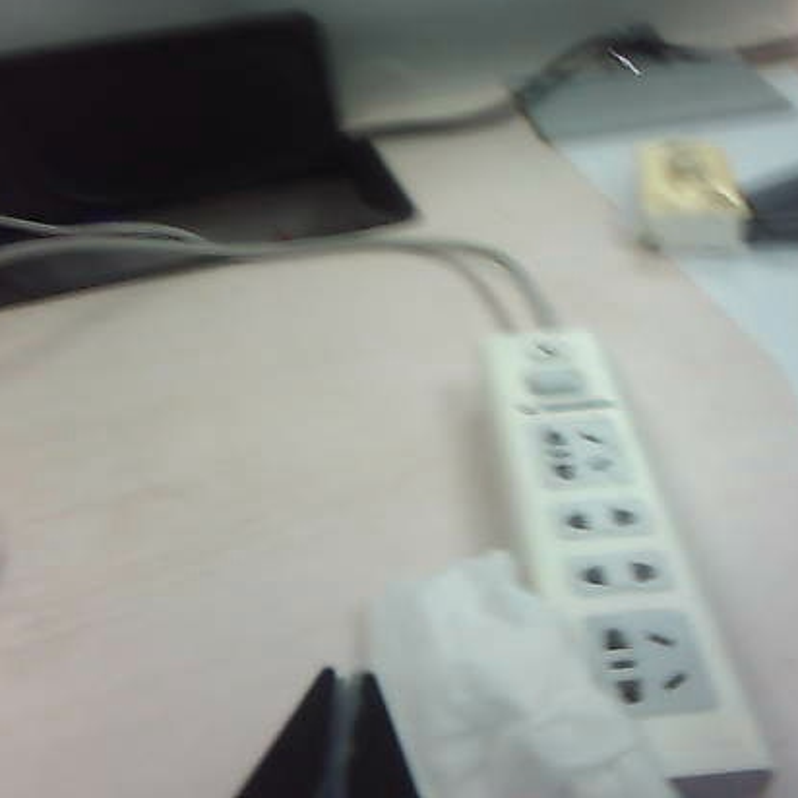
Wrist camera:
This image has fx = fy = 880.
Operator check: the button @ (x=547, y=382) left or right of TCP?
Right for the button @ (x=547, y=382).

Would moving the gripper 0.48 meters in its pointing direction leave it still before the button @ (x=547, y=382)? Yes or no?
No.

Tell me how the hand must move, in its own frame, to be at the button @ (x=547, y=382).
It's 0.055 meters right, 0.117 meters down and 0.249 meters forward.

